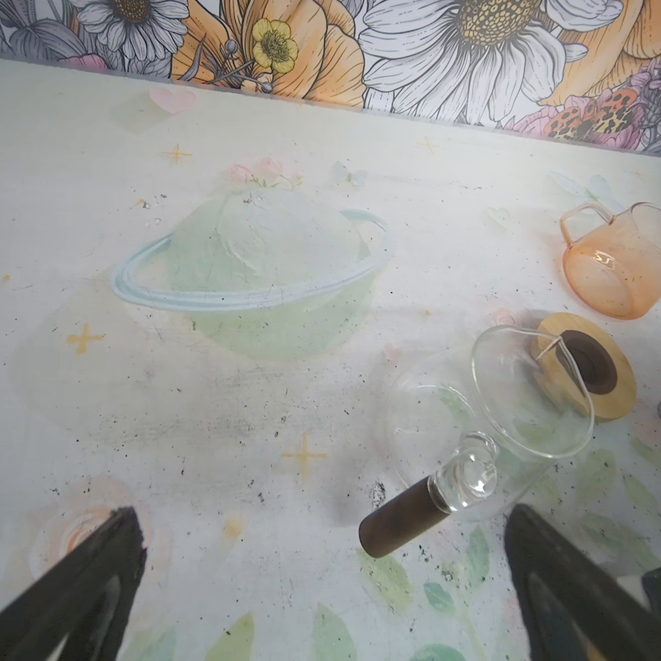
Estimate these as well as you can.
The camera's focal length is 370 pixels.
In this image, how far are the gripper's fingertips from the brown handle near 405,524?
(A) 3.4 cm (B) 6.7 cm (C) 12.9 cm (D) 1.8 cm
C
